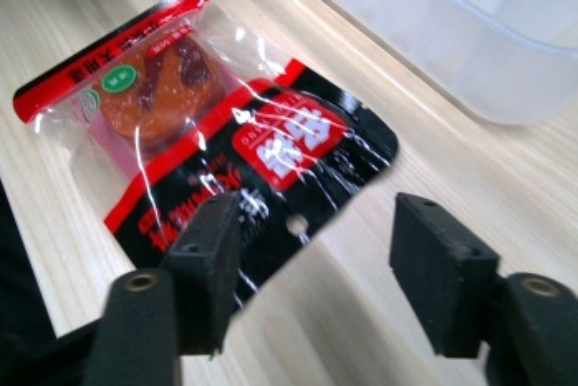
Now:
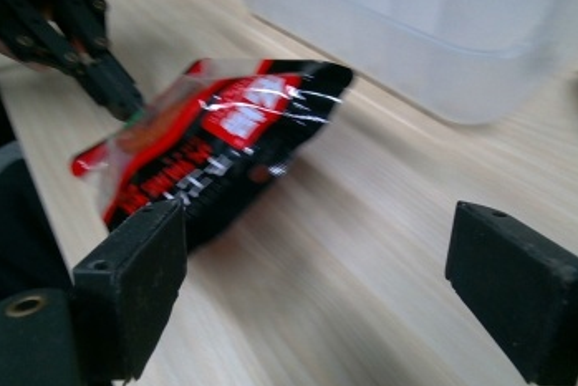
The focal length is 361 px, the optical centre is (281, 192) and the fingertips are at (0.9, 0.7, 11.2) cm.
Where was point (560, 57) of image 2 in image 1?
out of view
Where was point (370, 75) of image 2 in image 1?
[393, 46]
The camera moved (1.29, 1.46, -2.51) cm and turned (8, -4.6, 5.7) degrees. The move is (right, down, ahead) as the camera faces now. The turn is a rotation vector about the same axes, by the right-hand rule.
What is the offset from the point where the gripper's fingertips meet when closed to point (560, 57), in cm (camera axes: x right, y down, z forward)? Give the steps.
Match in image 1: out of view, so can't triangulate
Estimated depth ≈ 17.6 cm
Right of the camera ≈ 13.8 cm
Down from the camera ≈ -6.6 cm
Offset = (right, down, depth) − fingertips = (13.8, -6.6, 17.6) − (0.9, 0.7, 11.2) = (12.9, -7.3, 6.4) cm
Between the fingers? no
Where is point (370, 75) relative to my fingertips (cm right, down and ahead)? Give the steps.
Match in image 1: (393, 46)
Lens distortion: small
With the camera's turn undone = (393, 46) rotated by (-8, 4.6, -5.7) degrees = (407, 87)
Disparity in x = 407 − 370 = 37 px
Pixels from centre = 407 − 281 = 126 px
Depth = (focal length × move right − pixels from centre × move ahead) / disparity = (361 × 1.29 − 126 × (-2.51)) / 37 = (465.69 − (-316.26)) / 37 = 781.95 / 37 = 21.1 cm
Right of the camera = (x − centre x) × depth / focal length = (370 − 281) × 21.1 / 361 = 5.2 cm
Down from the camera = (y − centre y) × depth / focal length = (75 − 192) × 21.1 / 361 = -6.8 cm
Offset = (right, down, depth) − fingertips = (5.2, -6.8, 21.1) − (0.9, 0.7, 11.2) = (4.3, -7.5, 9.9) cm
Between the fingers? no
